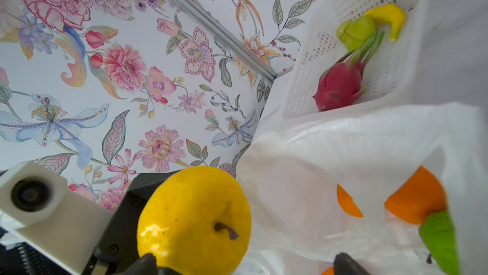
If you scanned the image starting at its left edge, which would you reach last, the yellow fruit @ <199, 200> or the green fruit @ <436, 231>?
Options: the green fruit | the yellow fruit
the green fruit
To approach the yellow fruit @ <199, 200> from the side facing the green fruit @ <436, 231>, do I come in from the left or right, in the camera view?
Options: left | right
right
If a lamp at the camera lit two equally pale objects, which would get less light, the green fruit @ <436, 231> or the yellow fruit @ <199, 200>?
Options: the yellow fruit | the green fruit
the green fruit
